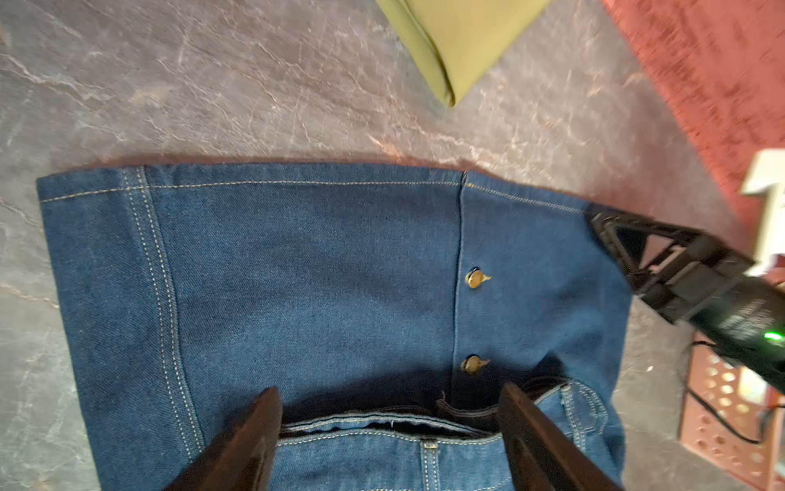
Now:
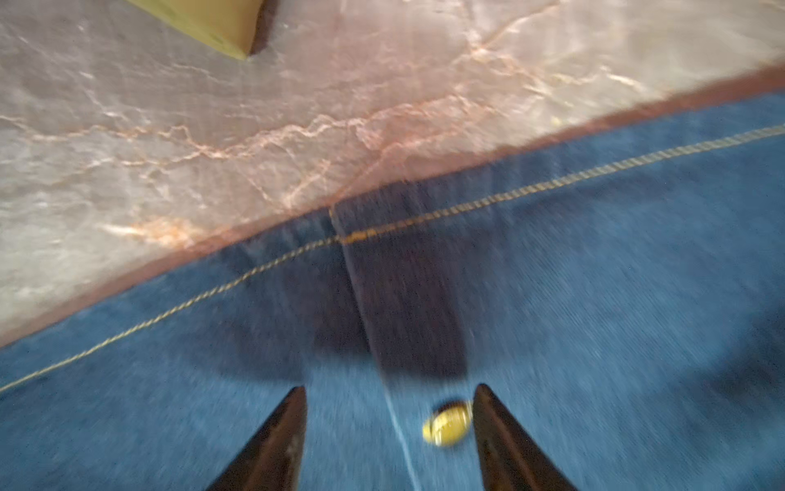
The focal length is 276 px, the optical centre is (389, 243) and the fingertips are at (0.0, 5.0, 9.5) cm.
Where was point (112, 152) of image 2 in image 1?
[385, 109]
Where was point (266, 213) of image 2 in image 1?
[432, 162]
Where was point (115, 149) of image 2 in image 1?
[387, 109]
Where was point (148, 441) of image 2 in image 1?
[350, 238]
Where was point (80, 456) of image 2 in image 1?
[311, 233]
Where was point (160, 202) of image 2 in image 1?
[394, 138]
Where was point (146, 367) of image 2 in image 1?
[366, 202]
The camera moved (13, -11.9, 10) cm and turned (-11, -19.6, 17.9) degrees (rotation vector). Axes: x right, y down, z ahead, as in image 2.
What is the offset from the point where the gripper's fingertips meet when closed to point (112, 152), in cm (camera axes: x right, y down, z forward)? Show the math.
In image 1: (385, 109)
Lens distortion: small
Corrected for the turn = (385, 109) rotated by (11, 19.6, -17.9) degrees = (429, 24)
Disparity in x = 429 - 112 = 317 px
Pixels from centre = 429 - 389 = 40 px
Depth = (focal length * move right - pixels from centre * move ahead) / disparity = (276 * 13 - 40 * 10) / 317 = (3588 - 400) / 317 = 3188 / 317 = 10.1 cm
Right of the camera: about -10.2 cm
Down from the camera: about -3.1 cm
Offset = (right, down, depth) - fingertips = (-10.2, -3.1, 10.1) - (0.0, 5.0, 9.5) = (-10.2, -8.1, 0.6) cm
Between the fingers? no
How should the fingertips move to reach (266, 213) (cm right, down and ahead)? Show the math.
In image 1: (432, 162)
Lens distortion: small
Corrected for the turn = (432, 162) rotated by (11, 19.6, -17.9) degrees = (502, 59)
Disparity in x = 502 - 266 = 236 px
Pixels from centre = 502 - 389 = 113 px
Depth = (focal length * move right - pixels from centre * move ahead) / disparity = (276 * 13 - 113 * 10) / 236 = (3588 - 1130) / 236 = 2458 / 236 = 10.4 cm
Right of the camera = (x - centre x) * depth / focal length = (266 - 389) * 10.4 / 276 = -4.6 cm
Down from the camera = (y - centre y) * depth / focal length = (213 - 243) * 10.4 / 276 = -1.1 cm
Offset = (right, down, depth) - fingertips = (-4.6, -1.1, 10.4) - (0.0, 5.0, 9.5) = (-4.6, -6.1, 0.9) cm
Between the fingers? no
